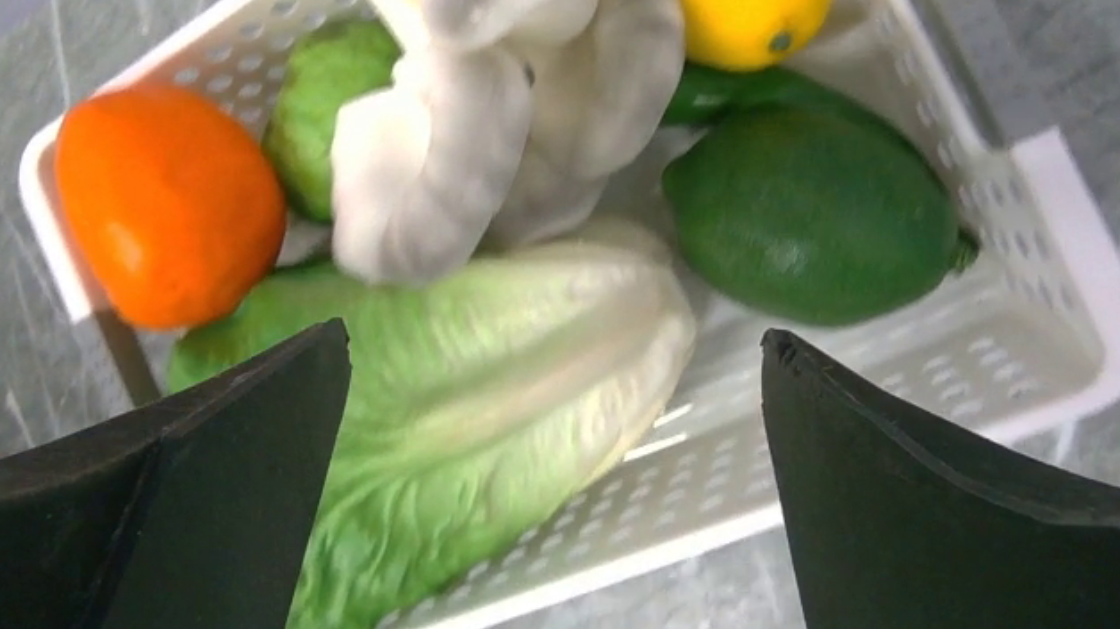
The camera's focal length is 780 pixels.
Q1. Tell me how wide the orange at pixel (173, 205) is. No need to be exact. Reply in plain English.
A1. Roughly 6 cm.

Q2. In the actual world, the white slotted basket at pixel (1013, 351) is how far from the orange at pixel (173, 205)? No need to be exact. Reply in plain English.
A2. They're about 24 cm apart.

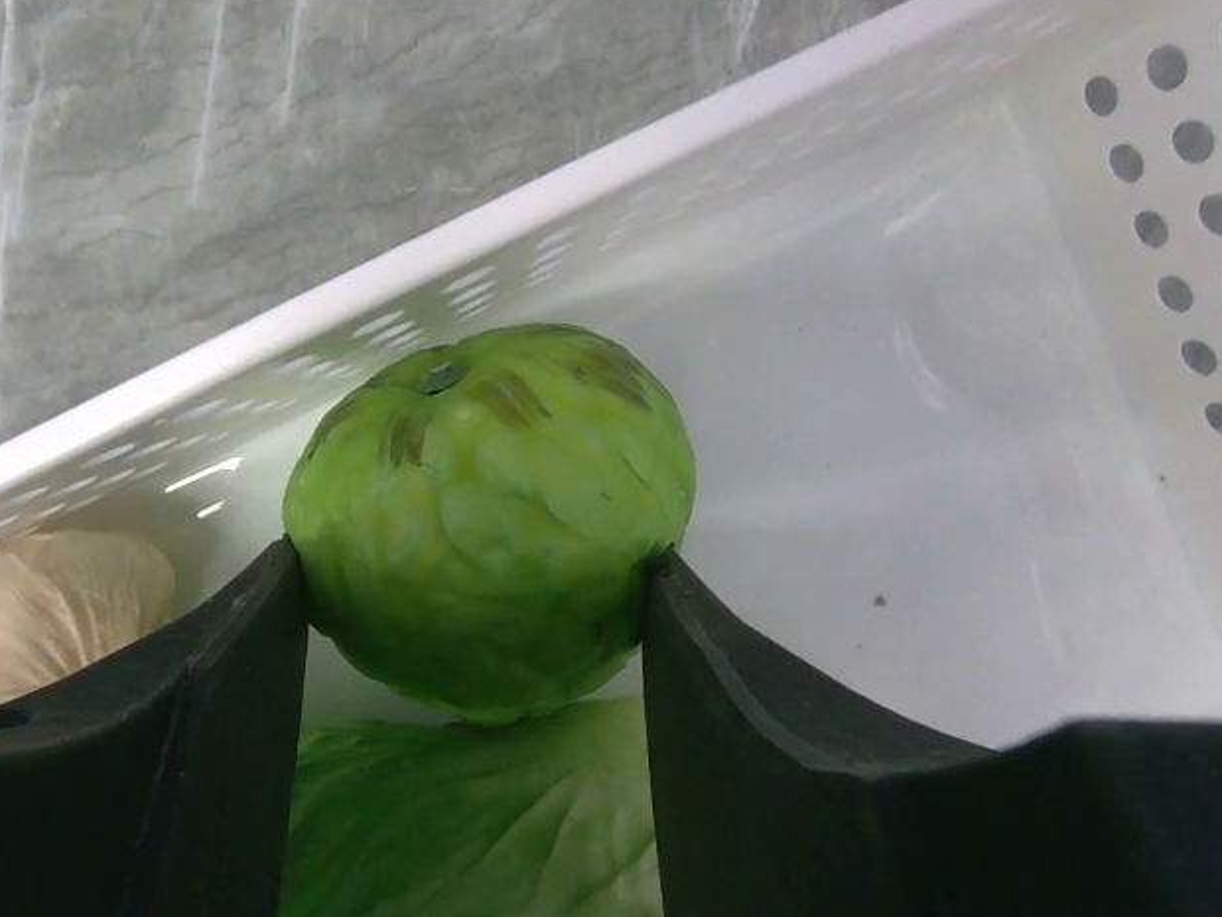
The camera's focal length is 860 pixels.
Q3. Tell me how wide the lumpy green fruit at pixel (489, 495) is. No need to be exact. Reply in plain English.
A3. Roughly 6 cm.

